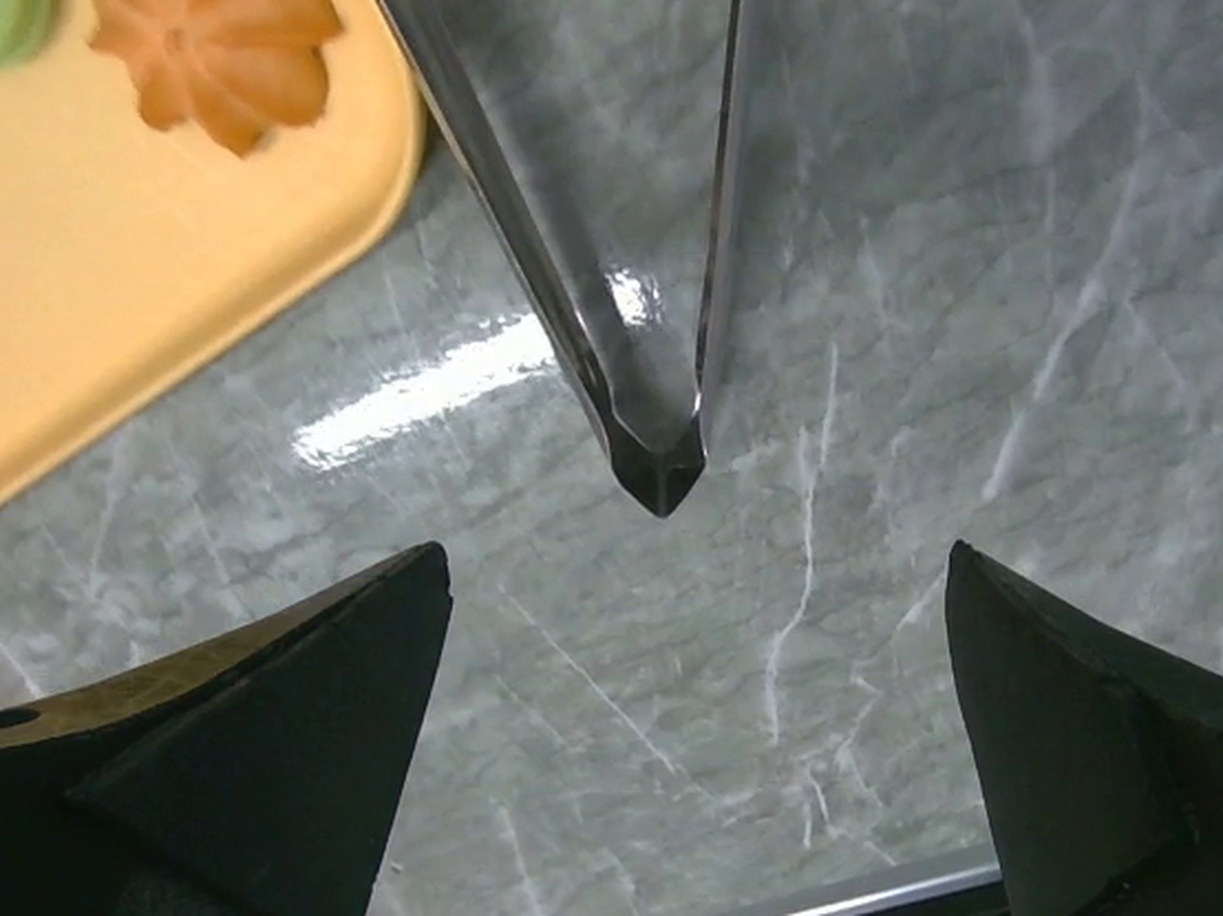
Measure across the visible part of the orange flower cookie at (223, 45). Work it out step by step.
Physical size ≈ 4.0 cm
Edges: (91, 45), (323, 45)
Size in pixels = 323 - 91 = 232 px
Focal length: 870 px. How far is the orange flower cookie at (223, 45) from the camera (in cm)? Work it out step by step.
Depth = focal length * physical size / size in pixels = 870 * 4.0 / 232 = 15.0 cm
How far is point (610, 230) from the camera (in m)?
0.178
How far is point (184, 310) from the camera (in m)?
0.185
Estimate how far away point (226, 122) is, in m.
0.158
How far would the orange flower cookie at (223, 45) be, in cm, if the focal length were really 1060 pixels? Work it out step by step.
Depth = focal length * physical size / size in pixels = 1060 * 4.0 / 232 = 18.3 cm
